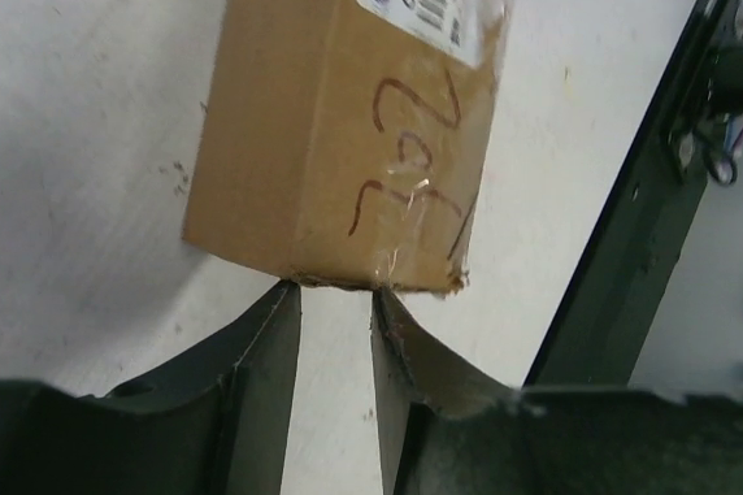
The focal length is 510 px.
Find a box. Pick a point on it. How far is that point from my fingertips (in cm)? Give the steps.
Where the fingertips would meet: at (334, 296), depth ≈ 14.9 cm
Box: at (338, 173), depth ≈ 13.3 cm
Ahead = object depth − fingertip depth = 13.3 − 14.9 = -1.6 cm
Right of the fingertips ≈ 0.1 cm
Down from the fingertips ≈ -3.4 cm
Distance = √(ahead² + right² + down²) = √((-1.6)² + 0.1² + (-3.4)²) = 3.8 cm
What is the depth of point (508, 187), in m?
0.30
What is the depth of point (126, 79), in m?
0.17
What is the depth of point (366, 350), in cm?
24.5
